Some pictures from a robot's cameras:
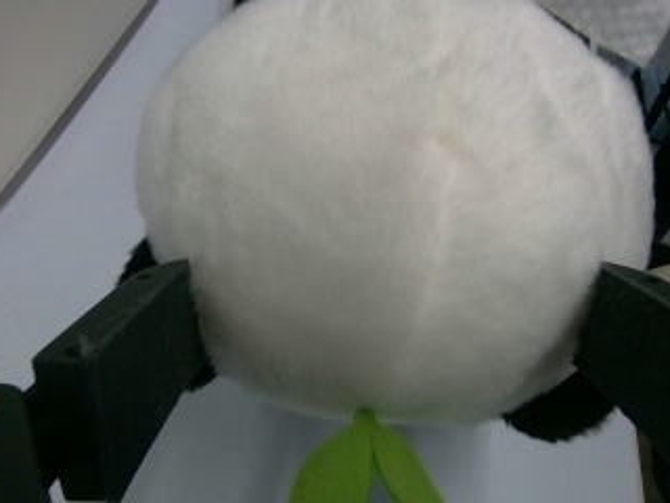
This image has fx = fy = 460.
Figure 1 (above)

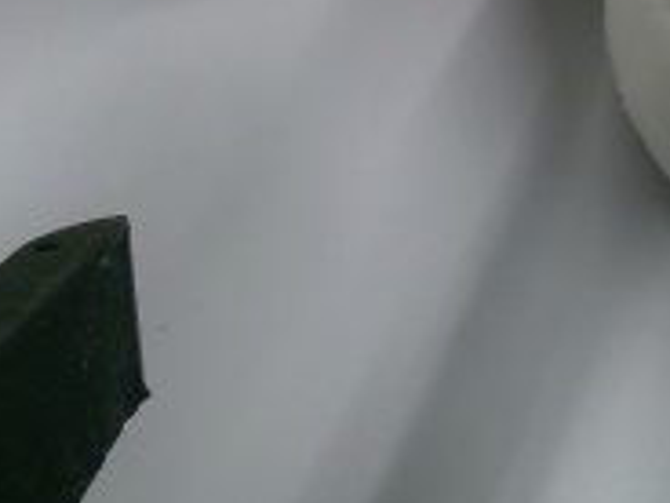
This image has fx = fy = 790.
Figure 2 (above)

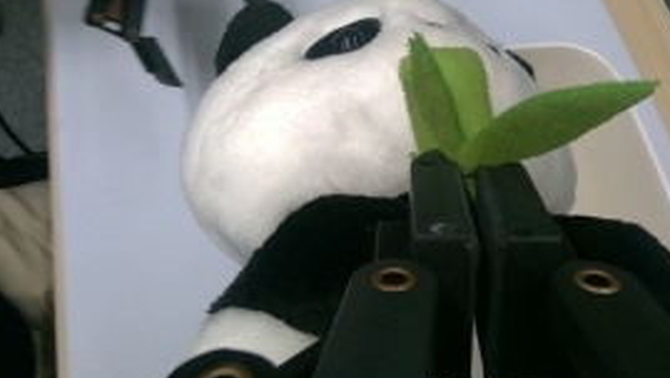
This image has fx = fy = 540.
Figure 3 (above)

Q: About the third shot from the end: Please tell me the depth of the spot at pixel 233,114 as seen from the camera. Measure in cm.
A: About 9.3 cm
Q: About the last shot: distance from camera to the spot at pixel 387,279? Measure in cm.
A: About 7.2 cm
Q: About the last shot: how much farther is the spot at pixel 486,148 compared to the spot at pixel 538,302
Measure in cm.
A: About 2.4 cm
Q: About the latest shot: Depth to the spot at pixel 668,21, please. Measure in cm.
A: About 50.1 cm
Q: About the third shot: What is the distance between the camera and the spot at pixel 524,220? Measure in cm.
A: About 7.6 cm
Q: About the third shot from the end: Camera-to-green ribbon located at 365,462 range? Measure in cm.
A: About 7.3 cm
